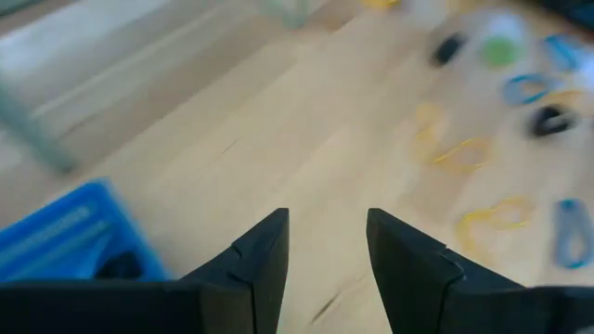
Tell me how far into the scene the small black clip at (x=553, y=120) sits, measured from the camera. In centimetres, please. Round it.

Around 35 centimeters.

Sideways adjustment for the small black clip at (x=553, y=120) in centimetres? Round it.

29 centimeters to the right.

